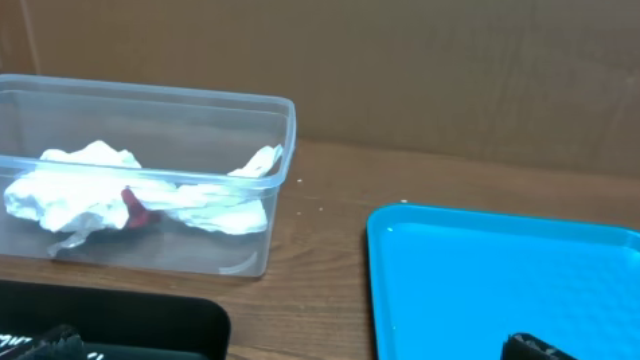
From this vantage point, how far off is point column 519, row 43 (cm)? 54.8 centimetres
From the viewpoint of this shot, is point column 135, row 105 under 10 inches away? no
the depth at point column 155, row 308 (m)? 0.268 metres
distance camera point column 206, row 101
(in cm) 44.6 centimetres
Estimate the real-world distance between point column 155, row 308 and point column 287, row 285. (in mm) 115 millimetres
